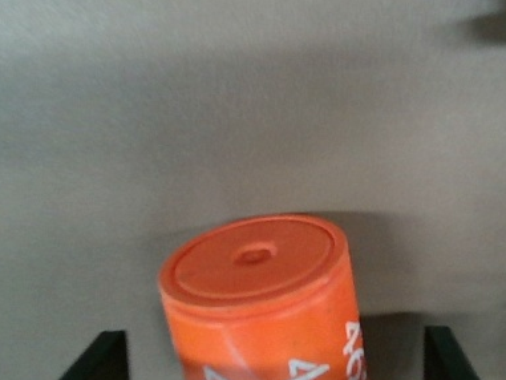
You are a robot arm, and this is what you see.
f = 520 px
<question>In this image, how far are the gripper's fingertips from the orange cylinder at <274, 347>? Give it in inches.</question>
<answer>2.4</answer>
